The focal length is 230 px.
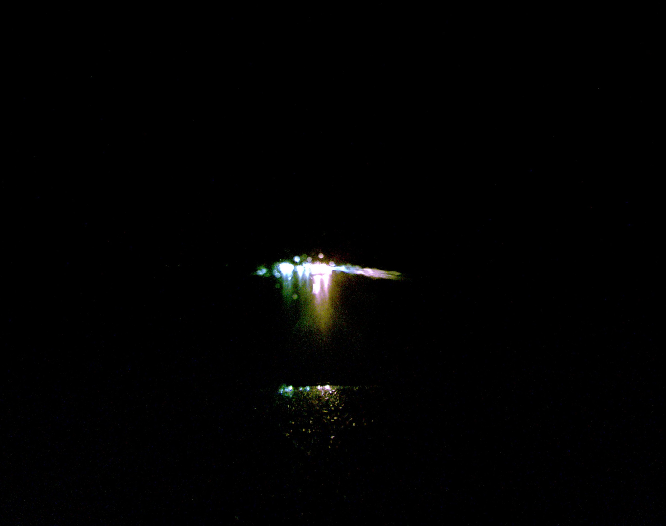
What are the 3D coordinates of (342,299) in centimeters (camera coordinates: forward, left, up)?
(1090, -40, -156)

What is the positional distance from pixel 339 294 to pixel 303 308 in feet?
11.7

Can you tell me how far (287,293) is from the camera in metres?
13.5

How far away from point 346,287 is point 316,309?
7375 millimetres

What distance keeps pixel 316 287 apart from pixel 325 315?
8.92 meters

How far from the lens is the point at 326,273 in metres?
34.2

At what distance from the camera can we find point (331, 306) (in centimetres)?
921

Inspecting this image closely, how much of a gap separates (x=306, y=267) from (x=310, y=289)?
4043 cm

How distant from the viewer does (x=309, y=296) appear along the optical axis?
12335mm

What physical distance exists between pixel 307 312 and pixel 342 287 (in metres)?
8.26

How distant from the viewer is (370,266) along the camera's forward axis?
132ft

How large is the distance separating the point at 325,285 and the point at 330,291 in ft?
11.5

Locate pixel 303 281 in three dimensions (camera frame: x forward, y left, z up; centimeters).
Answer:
(2242, 301, -150)

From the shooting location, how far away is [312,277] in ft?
87.1

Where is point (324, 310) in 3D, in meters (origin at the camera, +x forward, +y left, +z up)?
(8.23, 0.36, -1.59)

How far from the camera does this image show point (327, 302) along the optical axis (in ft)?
33.4

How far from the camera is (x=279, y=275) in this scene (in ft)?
112

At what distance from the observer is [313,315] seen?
7.67 m
